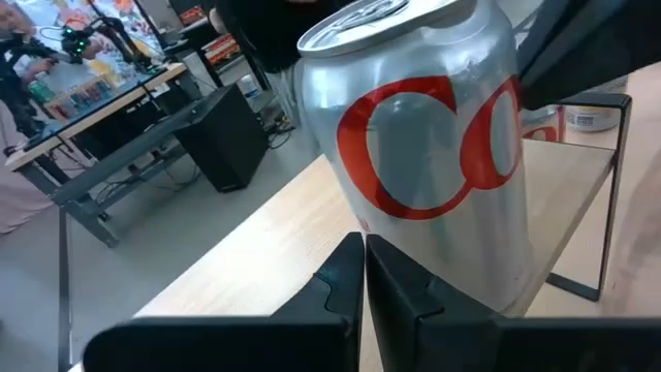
**Question:** Is the point at (503,167) less than 20 cm out from the lens? (Y/N)
**Answer:** Y.

**Question:** How far into the scene is the point at (401,97), counting from the camera?
**Answer:** 9.0 cm.

**Question:** Looking at this photo, would you say the point at (600,237) is nearer to the camera than the point at (573,160)? (Y/N)
**Answer:** N.

**Question:** is the point at (504,295) nearer to camera compared to the point at (136,250)
(Y/N)
**Answer:** Y.

**Question:** Along the viewing direction, how far away is the point at (135,74)?
**Answer:** 251.0 cm.

**Question:** Give me the direct distance from the point at (135,74) to the point at (600,237).
**Answer:** 295.6 cm.

